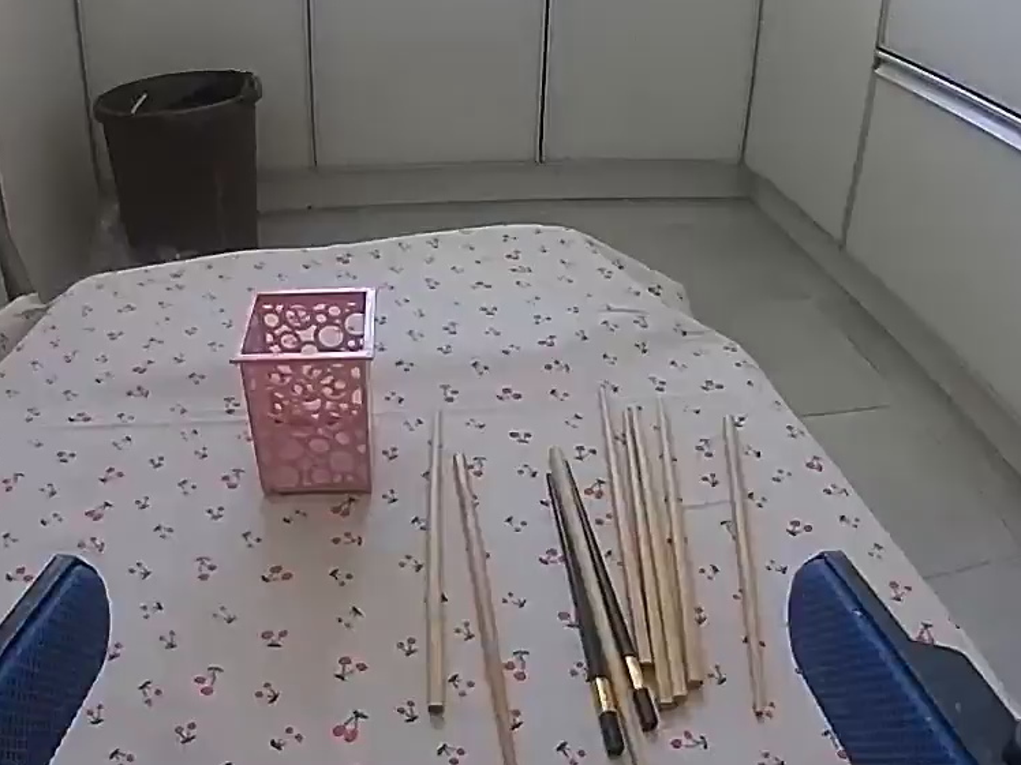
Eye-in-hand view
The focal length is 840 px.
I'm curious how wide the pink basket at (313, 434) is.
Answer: 7.0 centimeters
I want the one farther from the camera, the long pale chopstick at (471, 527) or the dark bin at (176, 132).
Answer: The dark bin
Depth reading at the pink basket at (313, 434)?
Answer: 47.6 centimeters
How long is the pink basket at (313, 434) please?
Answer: 12.2 centimeters
